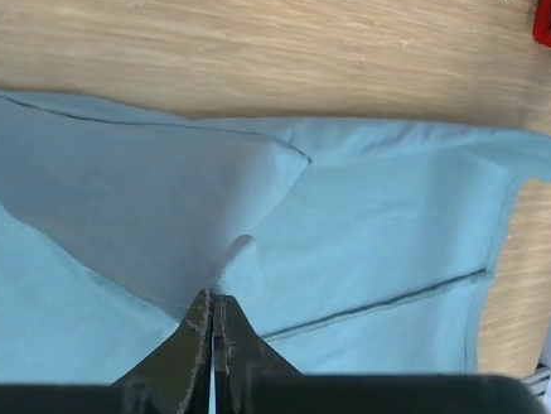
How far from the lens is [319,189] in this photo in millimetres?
438

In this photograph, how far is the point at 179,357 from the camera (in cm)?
8.8

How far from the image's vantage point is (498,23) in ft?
1.711

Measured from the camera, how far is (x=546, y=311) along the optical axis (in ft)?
2.502

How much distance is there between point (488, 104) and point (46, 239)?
1.502ft

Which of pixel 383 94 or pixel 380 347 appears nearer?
pixel 383 94

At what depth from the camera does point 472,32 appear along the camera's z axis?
0.502 meters

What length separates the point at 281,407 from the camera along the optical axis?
0.114ft

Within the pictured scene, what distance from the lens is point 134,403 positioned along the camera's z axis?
3.2cm

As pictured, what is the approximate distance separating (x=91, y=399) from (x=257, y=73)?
362mm

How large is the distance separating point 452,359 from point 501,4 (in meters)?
0.411

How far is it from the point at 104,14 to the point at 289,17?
5.53 inches

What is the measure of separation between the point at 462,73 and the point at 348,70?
0.487ft

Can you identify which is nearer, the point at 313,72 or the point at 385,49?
the point at 313,72

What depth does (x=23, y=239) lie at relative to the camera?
0.995ft

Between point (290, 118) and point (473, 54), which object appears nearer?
point (290, 118)

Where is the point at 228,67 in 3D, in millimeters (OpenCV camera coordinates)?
(-34, -100, 360)

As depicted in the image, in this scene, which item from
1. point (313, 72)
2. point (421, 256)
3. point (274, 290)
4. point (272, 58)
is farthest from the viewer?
point (421, 256)

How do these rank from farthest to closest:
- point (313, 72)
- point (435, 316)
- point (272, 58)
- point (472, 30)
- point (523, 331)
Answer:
point (523, 331)
point (435, 316)
point (472, 30)
point (313, 72)
point (272, 58)

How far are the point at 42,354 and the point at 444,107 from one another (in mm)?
423

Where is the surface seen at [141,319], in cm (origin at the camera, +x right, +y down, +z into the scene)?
(-10.2, 8.6, 36.8)

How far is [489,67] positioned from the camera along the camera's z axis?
53.1 centimetres

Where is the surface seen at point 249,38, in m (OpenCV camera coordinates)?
(-0.020, -0.121, 0.364)
